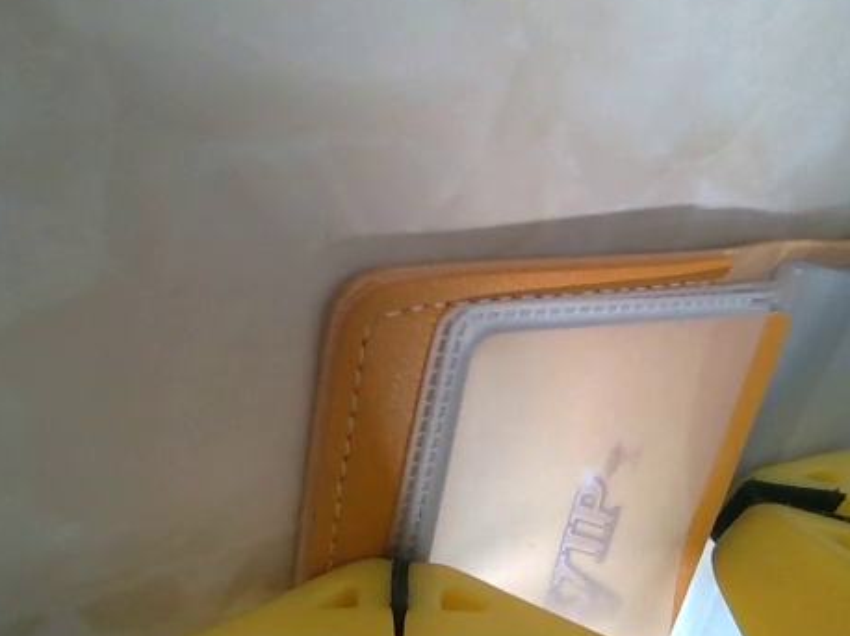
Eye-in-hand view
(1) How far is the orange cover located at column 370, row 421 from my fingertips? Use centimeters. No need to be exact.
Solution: 3cm
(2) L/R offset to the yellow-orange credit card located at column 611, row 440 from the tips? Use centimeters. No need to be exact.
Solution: 3cm to the right
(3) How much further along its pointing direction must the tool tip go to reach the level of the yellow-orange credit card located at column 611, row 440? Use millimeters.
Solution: 14mm
